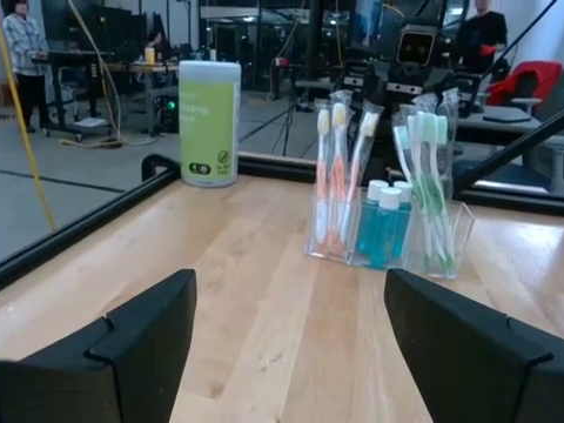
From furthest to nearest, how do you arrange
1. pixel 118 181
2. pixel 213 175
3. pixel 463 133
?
pixel 118 181, pixel 463 133, pixel 213 175

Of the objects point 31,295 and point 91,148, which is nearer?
point 31,295

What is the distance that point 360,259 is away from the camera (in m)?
0.468

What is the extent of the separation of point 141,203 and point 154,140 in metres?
4.171

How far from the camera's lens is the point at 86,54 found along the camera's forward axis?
401.1 centimetres

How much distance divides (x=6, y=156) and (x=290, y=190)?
3.945 metres

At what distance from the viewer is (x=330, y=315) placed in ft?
1.228

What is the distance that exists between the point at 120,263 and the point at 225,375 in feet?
0.677

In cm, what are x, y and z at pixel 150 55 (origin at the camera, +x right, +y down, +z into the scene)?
(-145.8, -173.1, 413.4)

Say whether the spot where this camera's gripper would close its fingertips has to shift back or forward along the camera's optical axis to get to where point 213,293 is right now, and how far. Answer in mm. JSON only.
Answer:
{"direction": "forward", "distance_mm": 282}

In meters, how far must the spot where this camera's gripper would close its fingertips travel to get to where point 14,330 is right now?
0.320

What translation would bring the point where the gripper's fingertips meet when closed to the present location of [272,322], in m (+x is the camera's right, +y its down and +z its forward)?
(-0.012, 0.084, 0.247)

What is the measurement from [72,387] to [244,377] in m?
0.267

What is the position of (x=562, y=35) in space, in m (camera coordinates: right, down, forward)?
(2.577, -1.622, 3.695)

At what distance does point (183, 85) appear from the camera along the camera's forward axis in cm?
62.9

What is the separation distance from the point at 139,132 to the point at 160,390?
16.480 feet

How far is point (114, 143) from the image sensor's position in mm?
4105

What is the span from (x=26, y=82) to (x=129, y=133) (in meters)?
1.208

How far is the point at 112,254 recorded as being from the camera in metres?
0.444

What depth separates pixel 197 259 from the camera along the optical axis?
45.3 centimetres

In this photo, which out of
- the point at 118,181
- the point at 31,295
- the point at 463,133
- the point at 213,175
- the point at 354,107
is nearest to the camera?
the point at 31,295

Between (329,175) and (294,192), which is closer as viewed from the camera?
(329,175)

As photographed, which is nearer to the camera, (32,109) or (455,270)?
(455,270)

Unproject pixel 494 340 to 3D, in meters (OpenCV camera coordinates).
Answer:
(0.036, 0.022, 0.068)

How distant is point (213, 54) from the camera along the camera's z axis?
4107 millimetres

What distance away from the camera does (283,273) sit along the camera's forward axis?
17.27 inches

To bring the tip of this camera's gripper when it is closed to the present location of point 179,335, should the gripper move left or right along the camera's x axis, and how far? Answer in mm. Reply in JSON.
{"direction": "left", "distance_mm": 26}
